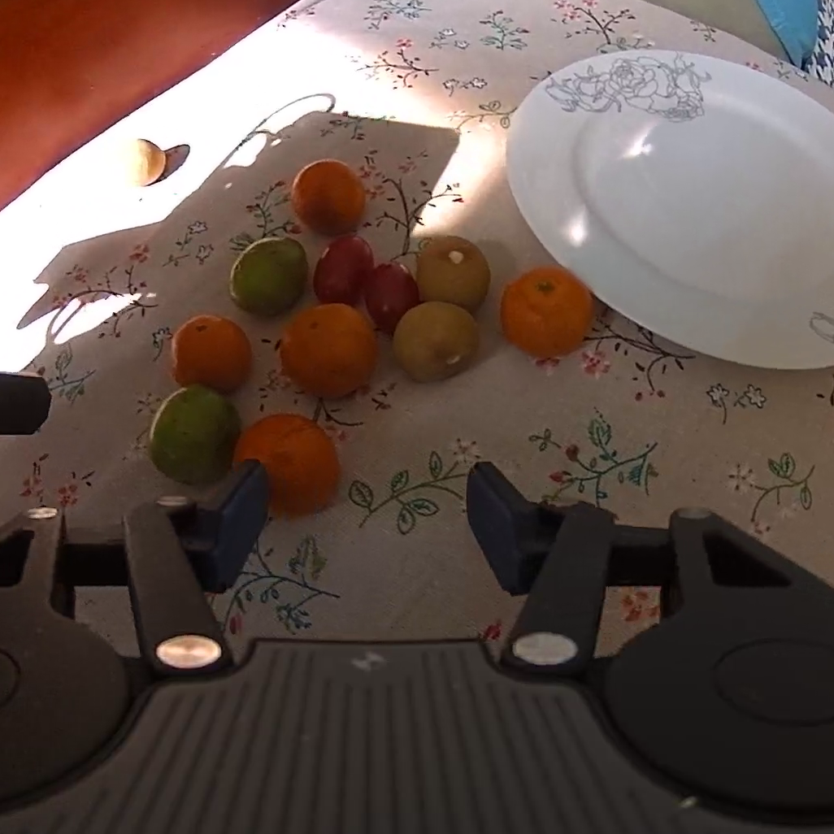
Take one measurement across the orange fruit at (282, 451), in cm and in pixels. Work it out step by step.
Real size ≈ 3.3 cm
Endpoints: (259, 421), (325, 506)
Size in pixels = √((325 − 259)² + (506 − 421)²) = 108 px
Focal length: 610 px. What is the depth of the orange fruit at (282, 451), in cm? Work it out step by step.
Depth = focal length × real size ÷ size in pixels = 610 × 3.3 ÷ 108 = 18.6 cm
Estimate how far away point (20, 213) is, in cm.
31.2
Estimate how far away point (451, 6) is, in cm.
36.9
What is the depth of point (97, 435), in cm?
21.6
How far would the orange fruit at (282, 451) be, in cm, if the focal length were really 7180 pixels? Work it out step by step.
Depth = focal length × real size ÷ size in pixels = 7180 × 3.3 ÷ 108 = 219.4 cm
